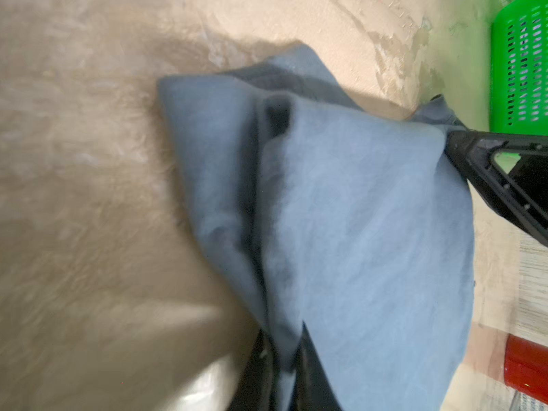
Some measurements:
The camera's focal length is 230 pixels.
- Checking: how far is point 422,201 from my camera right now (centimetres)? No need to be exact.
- That's 14 centimetres.
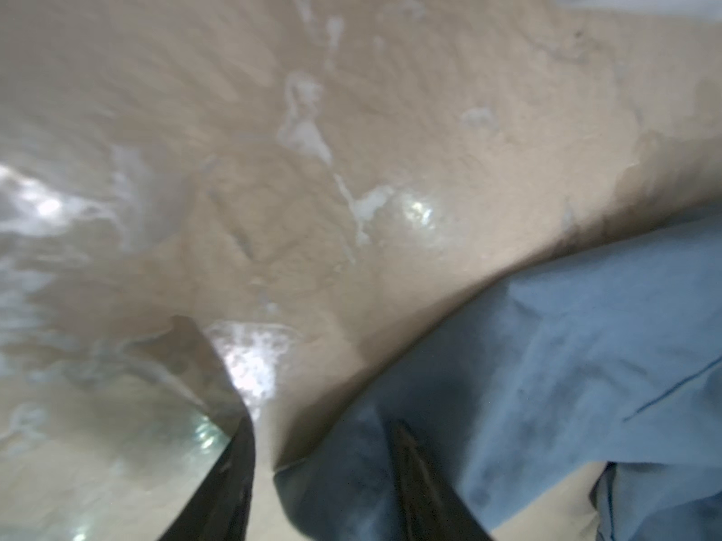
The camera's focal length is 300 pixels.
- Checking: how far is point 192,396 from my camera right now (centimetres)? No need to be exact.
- That's 8 centimetres.
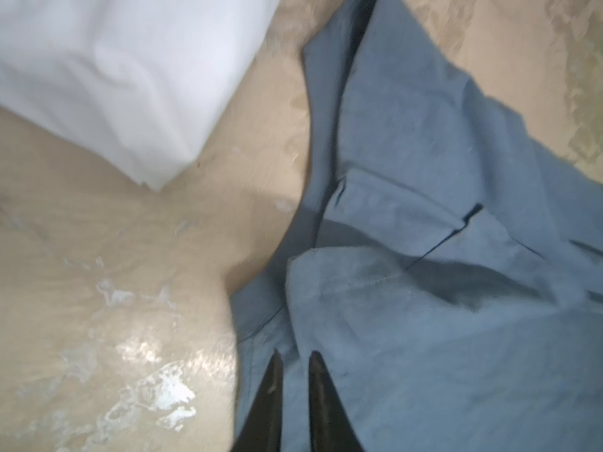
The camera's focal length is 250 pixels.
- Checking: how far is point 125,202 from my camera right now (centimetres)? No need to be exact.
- That's 13 centimetres.
